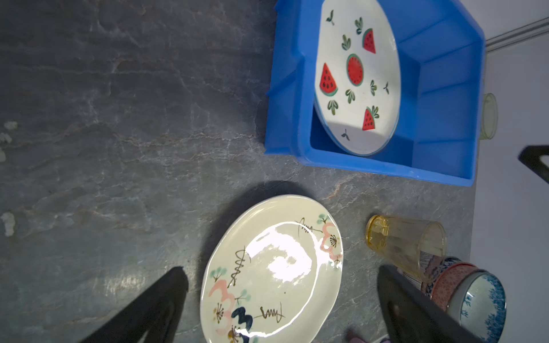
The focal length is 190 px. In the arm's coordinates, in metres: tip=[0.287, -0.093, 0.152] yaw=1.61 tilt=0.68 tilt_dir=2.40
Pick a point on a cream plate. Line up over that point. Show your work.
Cream plate: at (271, 281)
Going straight down, the gripper lands at: (213, 216)
Error right in the picture: about 0.073 m
Error up in the picture: about -0.087 m
Picture right, in the arm's axes = (cos(yaw), sin(yaw)) = (cos(1.61), sin(1.61)) = (-0.039, 0.999)
Picture up, in the arm's axes = (-sin(yaw), cos(yaw)) = (-0.999, -0.039)
Move = error right * picture right + error up * picture up = 0.073 * (-0.039, 0.999) + (-0.087) * (-0.999, -0.039) = (0.084, 0.076) m
Goal = tip + move = (0.287, -0.093) + (0.084, 0.076) = (0.371, -0.017) m
Distance to move = sqrt(0.084^2 + 0.076^2) = 0.113 m
Lined up before moving (within 0.02 m)? 0.113 >= 0.02, so no
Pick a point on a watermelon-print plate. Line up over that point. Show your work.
Watermelon-print plate: at (357, 79)
Going straight down, the gripper lands at: (213, 216)
Error right in the picture: about 0.188 m
Error up in the picture: about 0.169 m
Picture right, in the arm's axes = (cos(yaw), sin(yaw)) = (cos(1.61), sin(1.61)) = (-0.039, 0.999)
Picture up, in the arm's axes = (-sin(yaw), cos(yaw)) = (-0.999, -0.039)
Move = error right * picture right + error up * picture up = 0.188 * (-0.039, 0.999) + 0.169 * (-0.999, -0.039) = (-0.176, 0.181) m
Goal = tip + move = (0.287, -0.093) + (-0.176, 0.181) = (0.111, 0.088) m
Distance to move = sqrt((-0.176)^2 + 0.181^2) = 0.252 m
Lined up before moving (within 0.02 m)? 0.252 >= 0.02, so no
